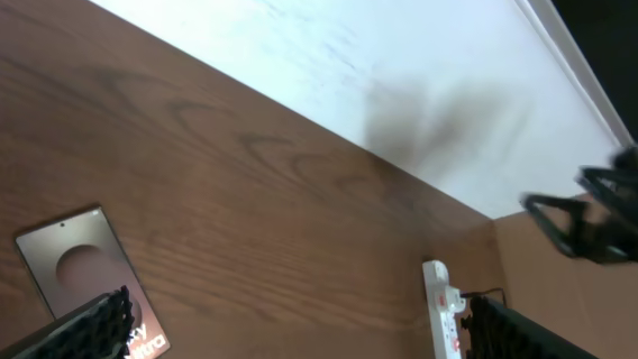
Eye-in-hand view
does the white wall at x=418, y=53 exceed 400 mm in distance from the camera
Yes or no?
yes
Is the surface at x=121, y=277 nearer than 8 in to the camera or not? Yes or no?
no
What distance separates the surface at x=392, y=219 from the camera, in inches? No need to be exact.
Looks like 30 in.
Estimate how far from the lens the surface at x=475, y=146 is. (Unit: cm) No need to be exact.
Somewhere near 77 cm.
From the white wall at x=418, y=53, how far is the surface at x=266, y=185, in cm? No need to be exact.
Looks like 30 cm.
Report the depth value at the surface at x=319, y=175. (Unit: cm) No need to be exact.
It's about 64 cm away.
